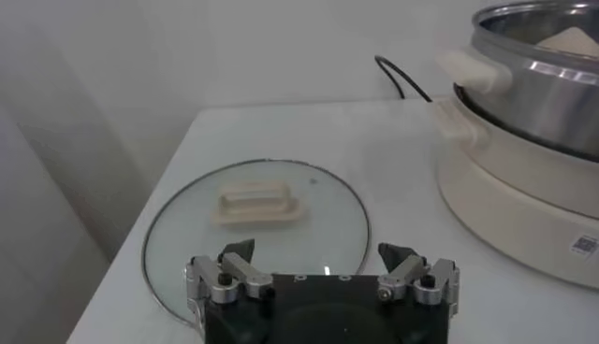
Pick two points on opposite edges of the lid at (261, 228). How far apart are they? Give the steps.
Physical size ~ 28.4 cm
Opposite edges: (142, 265), (358, 199)
Apparent size = sqrt((358 - 142)**2 + (265 - 199)**2) = 226 px
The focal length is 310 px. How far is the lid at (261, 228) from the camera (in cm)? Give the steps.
Distance = focal length * physical size / apparent size = 310 * 28.4 / 226 = 39.0 cm
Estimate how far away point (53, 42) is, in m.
0.58
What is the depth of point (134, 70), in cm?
62.5
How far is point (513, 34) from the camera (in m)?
0.39
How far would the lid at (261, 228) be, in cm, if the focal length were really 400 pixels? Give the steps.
Distance = focal length * physical size / apparent size = 400 * 28.4 / 226 = 50.3 cm
